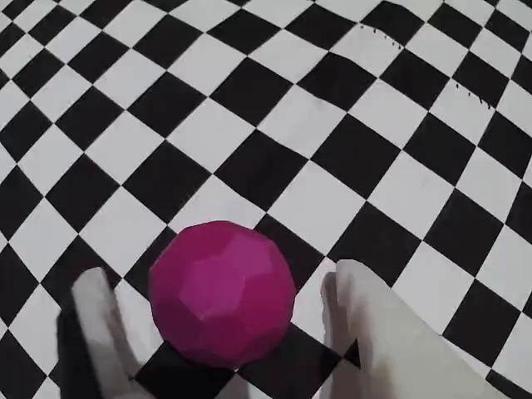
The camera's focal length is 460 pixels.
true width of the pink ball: 32 mm
